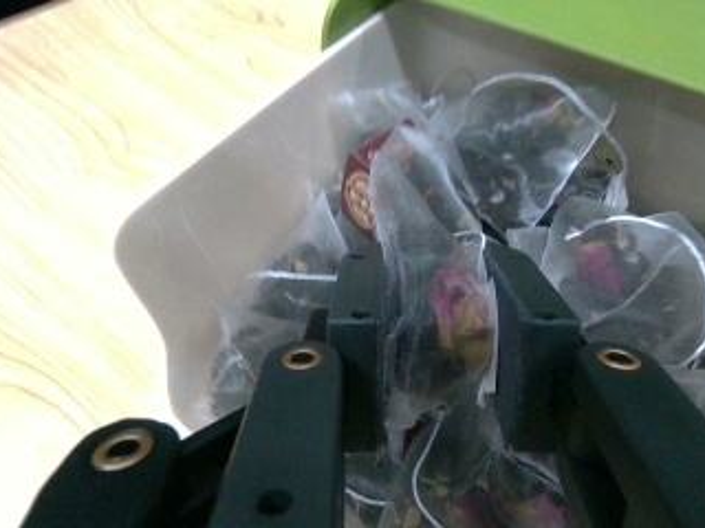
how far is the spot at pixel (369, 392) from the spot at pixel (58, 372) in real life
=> 182mm
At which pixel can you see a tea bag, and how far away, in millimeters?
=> (432, 306), 88mm
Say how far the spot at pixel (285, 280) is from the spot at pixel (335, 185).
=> 41mm
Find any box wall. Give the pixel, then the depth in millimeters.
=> (210, 216), 127mm
